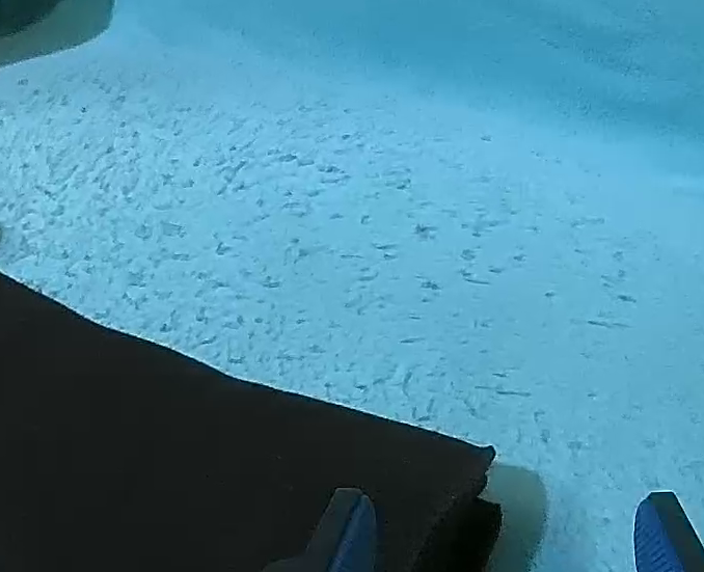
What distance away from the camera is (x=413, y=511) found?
181mm

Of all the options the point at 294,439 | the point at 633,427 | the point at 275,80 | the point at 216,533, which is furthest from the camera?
the point at 275,80

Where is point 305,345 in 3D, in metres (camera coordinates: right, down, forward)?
(-0.021, 0.026, 0.282)

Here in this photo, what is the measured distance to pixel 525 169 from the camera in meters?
0.458

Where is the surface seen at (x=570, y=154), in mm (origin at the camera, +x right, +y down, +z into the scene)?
(175, -111, 495)

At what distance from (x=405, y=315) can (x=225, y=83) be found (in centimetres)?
34.8

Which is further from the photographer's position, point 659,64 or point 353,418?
point 659,64

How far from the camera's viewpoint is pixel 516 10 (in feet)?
1.754

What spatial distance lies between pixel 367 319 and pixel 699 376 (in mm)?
166

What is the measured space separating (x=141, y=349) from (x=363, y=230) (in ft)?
0.524

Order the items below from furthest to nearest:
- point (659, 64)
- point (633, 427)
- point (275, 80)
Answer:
point (275, 80), point (659, 64), point (633, 427)

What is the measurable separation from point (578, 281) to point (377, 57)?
0.356 m

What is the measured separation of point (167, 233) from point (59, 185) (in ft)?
0.332

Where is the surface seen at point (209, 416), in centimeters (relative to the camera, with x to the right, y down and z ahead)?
(-5.0, 4.4, 21.5)

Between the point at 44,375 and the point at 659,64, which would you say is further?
the point at 659,64

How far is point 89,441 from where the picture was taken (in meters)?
0.203

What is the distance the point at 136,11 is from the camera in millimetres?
680

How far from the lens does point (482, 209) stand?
0.396 metres

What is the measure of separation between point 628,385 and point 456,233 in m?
0.140

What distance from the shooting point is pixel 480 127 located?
1.707 ft

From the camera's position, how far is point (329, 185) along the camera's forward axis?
1.329ft

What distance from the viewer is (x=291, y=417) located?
0.216 meters
